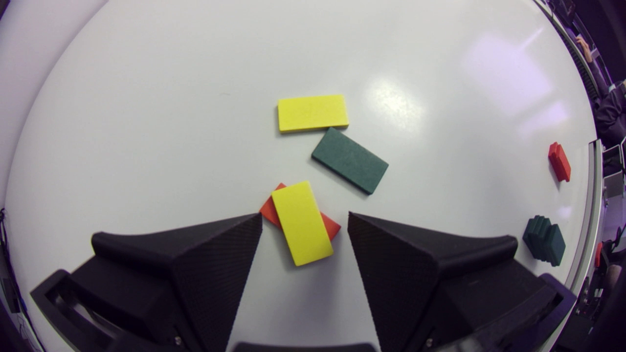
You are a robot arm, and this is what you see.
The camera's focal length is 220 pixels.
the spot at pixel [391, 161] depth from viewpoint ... 0.130 m.
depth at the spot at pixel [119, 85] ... 0.149 m.
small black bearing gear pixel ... No small black bearing gear in view.
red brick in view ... Yes.
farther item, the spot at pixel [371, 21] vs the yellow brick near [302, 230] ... The spot at pixel [371, 21].
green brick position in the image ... [350, 160]
